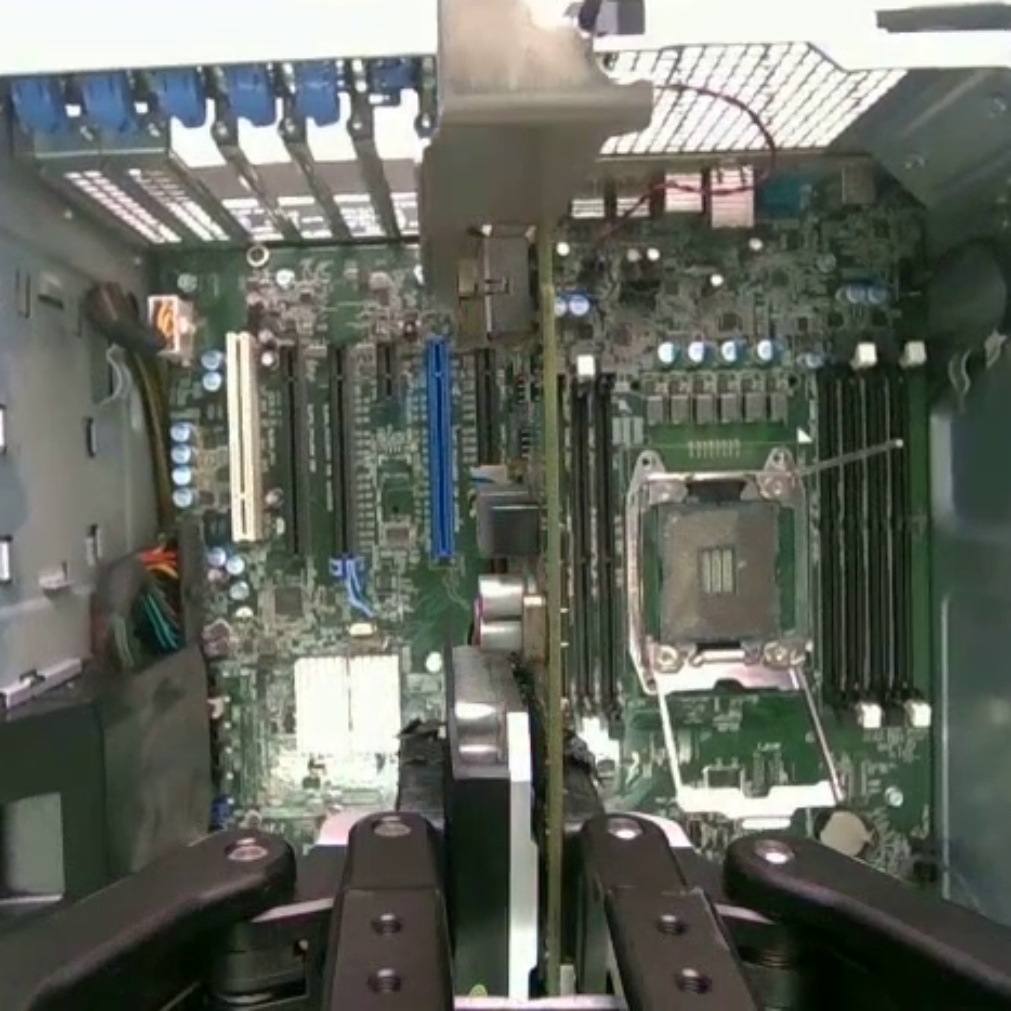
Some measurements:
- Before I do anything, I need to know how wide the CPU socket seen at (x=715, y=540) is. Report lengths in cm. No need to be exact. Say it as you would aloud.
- Eight centimetres
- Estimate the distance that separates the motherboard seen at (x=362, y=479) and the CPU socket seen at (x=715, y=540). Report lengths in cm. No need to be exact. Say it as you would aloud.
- Fifteen centimetres
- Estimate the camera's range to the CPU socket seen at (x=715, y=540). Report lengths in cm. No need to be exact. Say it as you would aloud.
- Thirty-six centimetres
